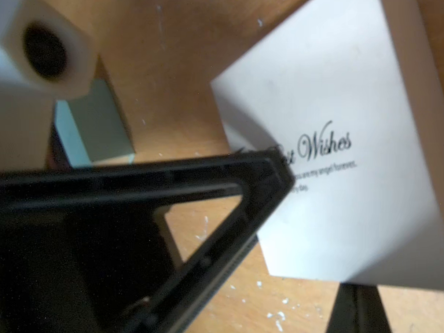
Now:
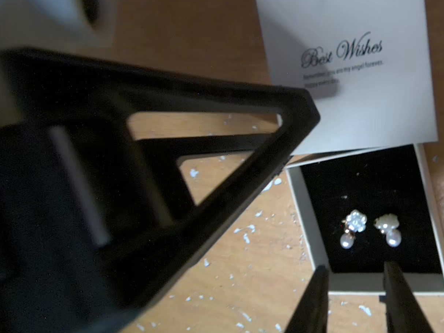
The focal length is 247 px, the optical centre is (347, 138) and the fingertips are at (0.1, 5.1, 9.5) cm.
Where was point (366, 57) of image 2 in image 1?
[334, 156]
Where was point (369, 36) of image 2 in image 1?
[331, 127]
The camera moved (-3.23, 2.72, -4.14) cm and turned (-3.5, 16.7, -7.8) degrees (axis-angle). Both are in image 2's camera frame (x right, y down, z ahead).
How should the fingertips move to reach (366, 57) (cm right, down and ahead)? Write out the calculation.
In image 1: (334, 156)
Lens distortion: small
Without the rotation = (334, 156) rotated by (3.5, -16.7, 7.8) degrees = (257, 134)
Disparity in x = 257 - 366 = -109 px
Pixels from centre = 257 - 347 = -90 px
Depth = (focal length * move right - pixels from centre * move ahead) / disparity = (247 * (-3.23) - (-90) * (-4.14)) / (-109) = (-797.81 - 372.6) / (-109) = -1170.41 / (-109) = 10.7 cm
Right of the camera ~ 0.8 cm
Down from the camera ~ -3.3 cm
Offset = (right, down, depth) - fingertips = (0.8, -3.3, 10.7) - (0.1, 5.1, 9.5) = (0.7, -8.4, 1.2) cm
If I closed now, would that point be between the fingertips? no
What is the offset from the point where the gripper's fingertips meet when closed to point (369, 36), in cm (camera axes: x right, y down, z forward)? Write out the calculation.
In image 1: (331, 127)
Lens distortion: small
Without the rotation = (331, 127) rotated by (3.5, -16.7, 7.8) degrees = (258, 103)
Disparity in x = 258 - 369 = -111 px
Pixels from centre = 258 - 347 = -89 px
Depth = (focal length * move right - pixels from centre * move ahead) / disparity = (247 * (-3.23) - (-89) * (-4.14)) / (-111) = (-797.81 - 368.46) / (-111) = -1166.27 / (-111) = 10.5 cm
Right of the camera ~ 0.9 cm
Down from the camera ~ -4.0 cm
Offset = (right, down, depth) - fingertips = (0.9, -4.0, 10.5) - (0.1, 5.1, 9.5) = (0.8, -9.1, 1.0) cm
If I closed now, would that point be between the fingertips? no
